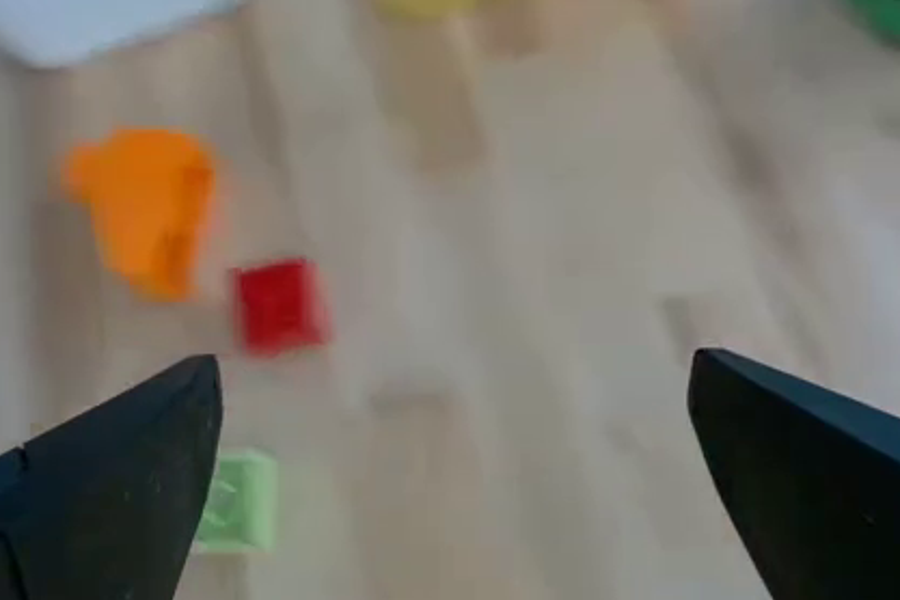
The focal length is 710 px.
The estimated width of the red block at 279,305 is 3 centimetres.
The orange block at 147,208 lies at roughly 27 centimetres from the camera.
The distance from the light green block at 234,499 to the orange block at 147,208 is 12 centimetres.
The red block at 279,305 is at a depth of 27 centimetres.
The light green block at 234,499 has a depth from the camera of 24 centimetres.
